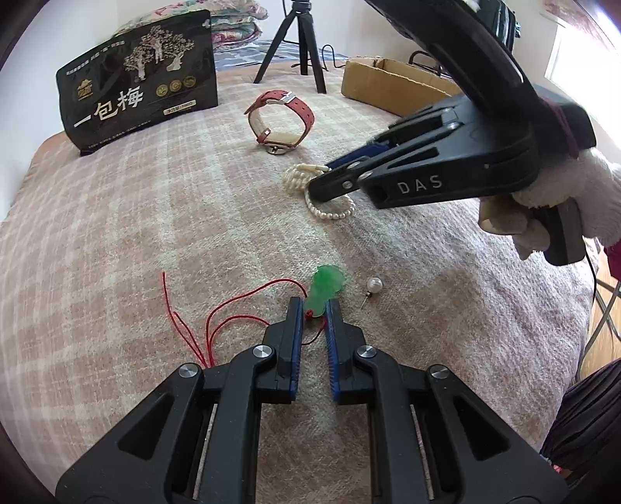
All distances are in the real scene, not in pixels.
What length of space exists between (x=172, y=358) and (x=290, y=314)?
0.227 ft

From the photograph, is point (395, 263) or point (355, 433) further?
point (395, 263)

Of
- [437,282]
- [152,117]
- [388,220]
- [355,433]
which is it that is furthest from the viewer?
[152,117]

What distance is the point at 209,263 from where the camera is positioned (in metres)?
0.134

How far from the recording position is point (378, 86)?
272 millimetres

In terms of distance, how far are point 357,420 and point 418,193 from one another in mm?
108

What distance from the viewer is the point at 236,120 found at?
245 millimetres

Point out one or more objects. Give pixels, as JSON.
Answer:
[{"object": "window", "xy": [574, 50]}]

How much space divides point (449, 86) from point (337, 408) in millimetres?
507

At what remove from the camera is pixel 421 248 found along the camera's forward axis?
0.153m

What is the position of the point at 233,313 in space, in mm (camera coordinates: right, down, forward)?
(-41, 36, 118)

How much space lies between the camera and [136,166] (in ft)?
0.611

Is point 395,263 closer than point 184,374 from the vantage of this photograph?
No

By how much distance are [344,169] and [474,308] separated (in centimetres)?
12.6

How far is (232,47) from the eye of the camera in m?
0.779

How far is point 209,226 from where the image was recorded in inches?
5.88

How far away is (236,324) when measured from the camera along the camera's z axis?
4.53 inches

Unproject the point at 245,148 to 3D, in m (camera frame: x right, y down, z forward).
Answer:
(-0.062, -0.091, 0.208)
